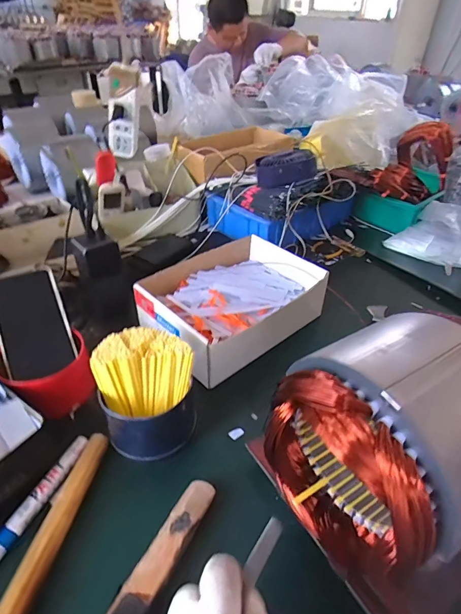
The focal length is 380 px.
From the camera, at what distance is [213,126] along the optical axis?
132.8cm

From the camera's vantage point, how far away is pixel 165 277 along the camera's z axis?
0.578m

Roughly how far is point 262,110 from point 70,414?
128.6 centimetres

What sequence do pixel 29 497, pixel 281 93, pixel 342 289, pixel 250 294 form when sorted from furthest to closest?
pixel 281 93
pixel 342 289
pixel 250 294
pixel 29 497

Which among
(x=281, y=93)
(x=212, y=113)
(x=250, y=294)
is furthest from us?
(x=281, y=93)

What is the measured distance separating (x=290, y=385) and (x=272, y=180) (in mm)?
571

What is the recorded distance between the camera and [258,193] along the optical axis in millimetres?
758

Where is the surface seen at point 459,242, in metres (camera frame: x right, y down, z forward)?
(0.447, -0.125, 0.740)

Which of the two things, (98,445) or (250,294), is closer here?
(98,445)

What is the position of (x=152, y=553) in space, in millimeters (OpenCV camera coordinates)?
(-67, 211, 324)

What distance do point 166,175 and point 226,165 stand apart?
0.449 feet

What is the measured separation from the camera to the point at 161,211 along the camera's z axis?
0.803 meters

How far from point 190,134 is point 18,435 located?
118.9 cm

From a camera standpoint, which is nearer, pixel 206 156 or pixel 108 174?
pixel 108 174

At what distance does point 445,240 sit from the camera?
742mm

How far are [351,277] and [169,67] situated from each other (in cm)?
93.4

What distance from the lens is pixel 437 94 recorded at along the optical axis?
1871 mm

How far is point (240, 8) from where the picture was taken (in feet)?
5.990

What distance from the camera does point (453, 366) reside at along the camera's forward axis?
0.891 ft

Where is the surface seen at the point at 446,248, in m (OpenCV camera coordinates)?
(0.422, -0.115, 0.741)

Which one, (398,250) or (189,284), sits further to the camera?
(398,250)

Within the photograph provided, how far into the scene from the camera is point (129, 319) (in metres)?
0.600

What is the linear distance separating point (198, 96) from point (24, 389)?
1.152 meters
